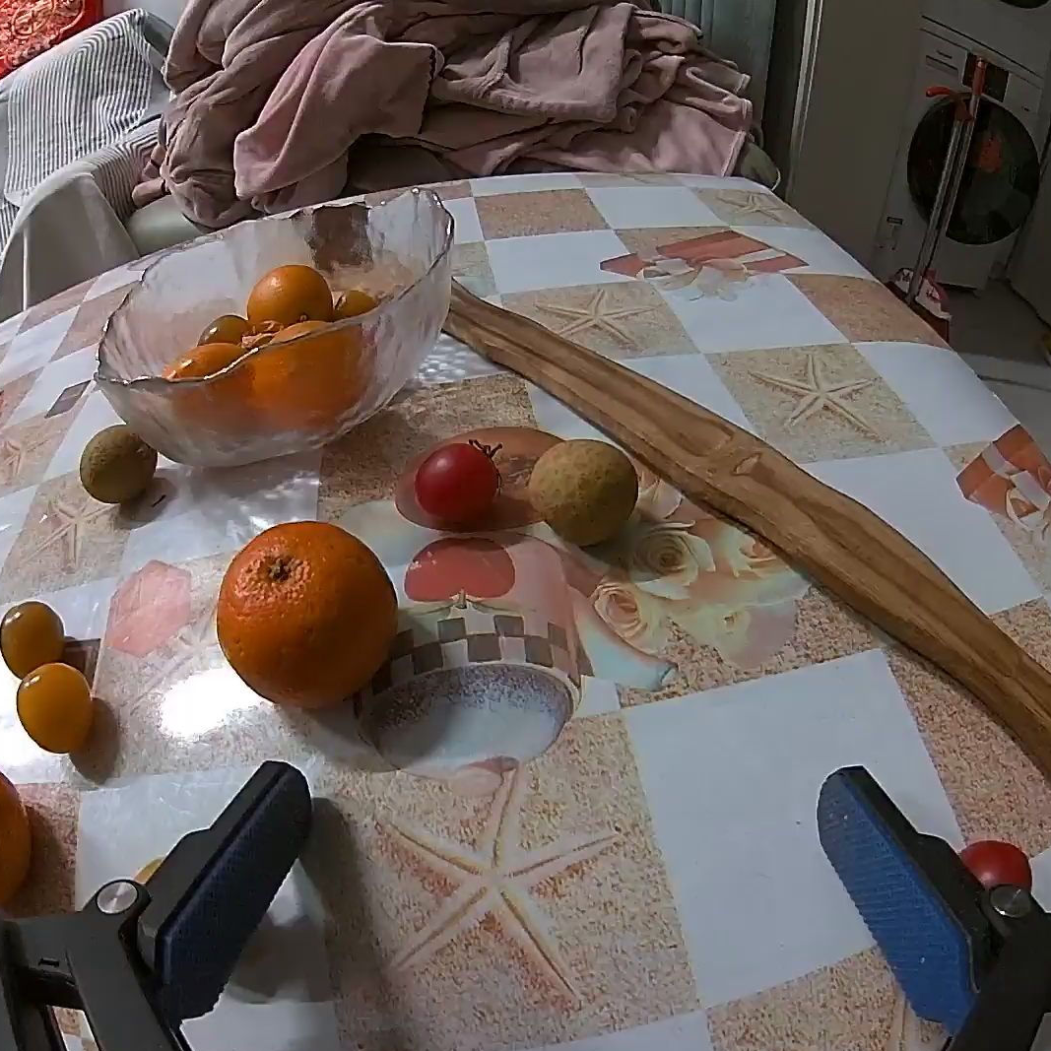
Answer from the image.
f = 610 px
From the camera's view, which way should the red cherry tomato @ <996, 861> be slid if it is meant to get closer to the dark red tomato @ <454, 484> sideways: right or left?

left

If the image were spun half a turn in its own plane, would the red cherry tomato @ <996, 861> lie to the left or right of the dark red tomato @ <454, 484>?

left

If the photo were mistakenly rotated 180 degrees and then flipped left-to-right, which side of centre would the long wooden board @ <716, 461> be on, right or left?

right

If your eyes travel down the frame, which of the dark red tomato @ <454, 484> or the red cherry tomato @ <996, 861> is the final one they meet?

the red cherry tomato

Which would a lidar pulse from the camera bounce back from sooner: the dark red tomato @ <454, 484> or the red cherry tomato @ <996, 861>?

the red cherry tomato

